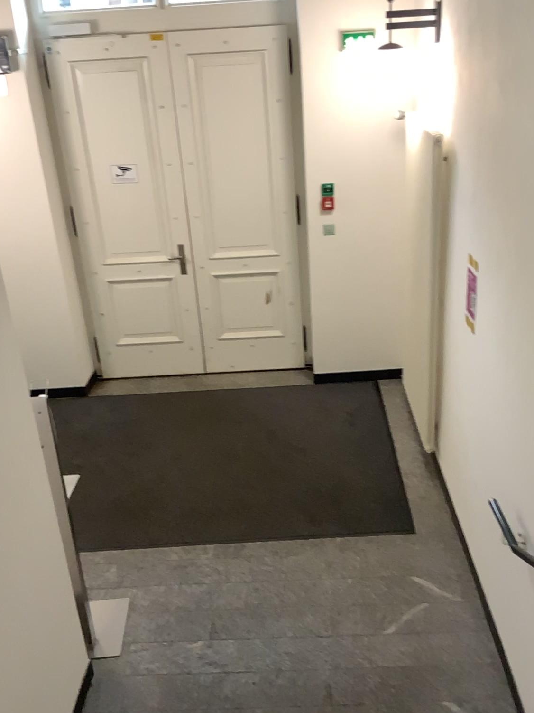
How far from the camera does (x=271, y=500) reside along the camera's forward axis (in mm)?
4667

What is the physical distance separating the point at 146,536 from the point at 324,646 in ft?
4.35

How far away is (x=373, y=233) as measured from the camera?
4.66 metres

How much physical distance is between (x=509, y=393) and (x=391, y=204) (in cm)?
188

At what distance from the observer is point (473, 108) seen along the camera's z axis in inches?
129

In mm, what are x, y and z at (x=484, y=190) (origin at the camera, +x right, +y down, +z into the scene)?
(928, -707, 3198)

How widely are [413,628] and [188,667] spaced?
1.09 metres

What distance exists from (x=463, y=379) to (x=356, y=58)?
77.3 inches

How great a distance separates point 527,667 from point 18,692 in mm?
1895

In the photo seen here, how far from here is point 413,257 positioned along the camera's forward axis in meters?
4.47

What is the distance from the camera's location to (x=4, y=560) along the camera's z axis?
8.89 feet

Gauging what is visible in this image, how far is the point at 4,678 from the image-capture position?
2.67 m

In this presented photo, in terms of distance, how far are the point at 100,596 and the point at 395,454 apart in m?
2.05

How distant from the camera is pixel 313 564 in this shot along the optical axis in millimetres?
4138

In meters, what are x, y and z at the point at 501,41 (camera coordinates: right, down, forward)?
(0.88, -1.18, 2.80)

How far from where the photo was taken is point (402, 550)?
13.8 feet

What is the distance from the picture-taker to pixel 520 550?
2818mm

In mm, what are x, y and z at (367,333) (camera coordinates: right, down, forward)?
(661, -154, 4973)
